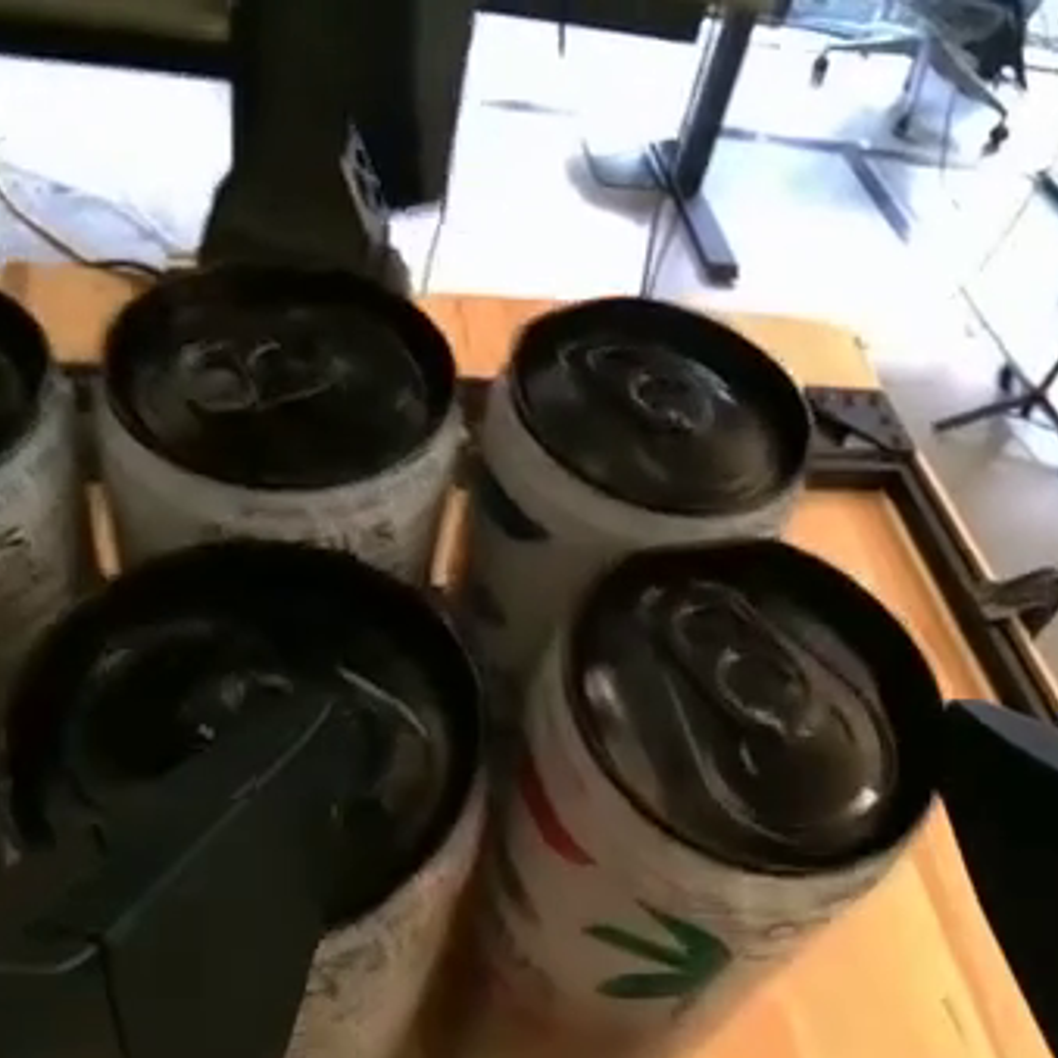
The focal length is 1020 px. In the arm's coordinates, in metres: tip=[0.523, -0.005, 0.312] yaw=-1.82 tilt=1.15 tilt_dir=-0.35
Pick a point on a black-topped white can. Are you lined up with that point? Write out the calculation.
Black-topped white can: pixel (759, 734)
Going straight down, the gripper lands at: (615, 853)
Offset right in the image ≈ 0.018 m
Offset up in the image ≈ 0.014 m
Image right, in the arm's axes = (cos(yaw), sin(yaw)) = (cos(-1.82), sin(-1.82)) = (-0.247, -0.969)
Image up, in the arm's axes = (-sin(yaw), cos(yaw)) = (0.969, -0.247)
Move = offset right × image right + offset up × image up = 0.018 × (-0.247, -0.969) + 0.014 × (0.969, -0.247) = (0.009, -0.021) m
Goal = tip + move = (0.523, -0.005) + (0.009, -0.021) = (0.532, -0.026) m
Distance to move = √(0.009² + (-0.021)²) = 0.023 m
Lined up (within 0.02 m)? 0.023 ≥ 0.02, so no
